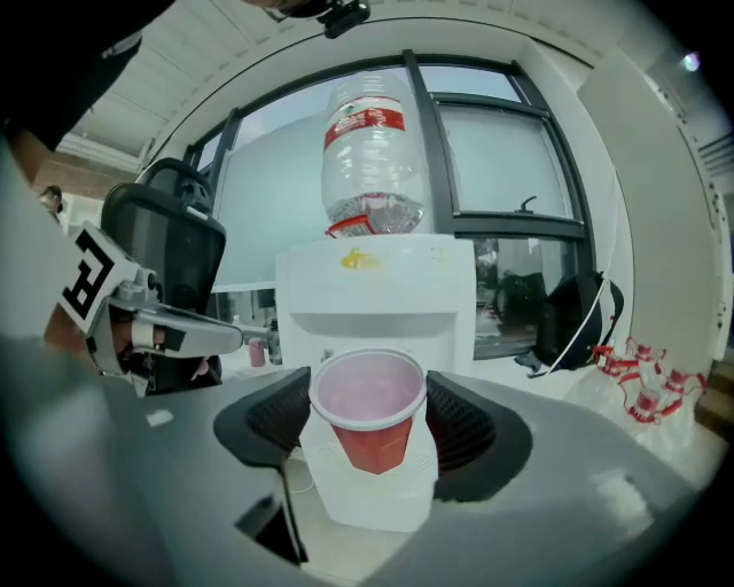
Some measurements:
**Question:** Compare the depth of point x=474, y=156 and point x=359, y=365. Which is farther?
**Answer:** point x=474, y=156

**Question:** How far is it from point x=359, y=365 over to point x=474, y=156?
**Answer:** 1089 mm

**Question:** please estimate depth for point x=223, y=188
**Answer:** 1067 mm

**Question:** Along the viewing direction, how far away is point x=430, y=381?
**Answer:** 83 mm

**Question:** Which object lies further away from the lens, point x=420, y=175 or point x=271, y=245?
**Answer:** point x=271, y=245

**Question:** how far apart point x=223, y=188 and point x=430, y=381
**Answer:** 1815 mm

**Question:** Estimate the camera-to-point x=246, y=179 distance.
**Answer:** 1007 mm

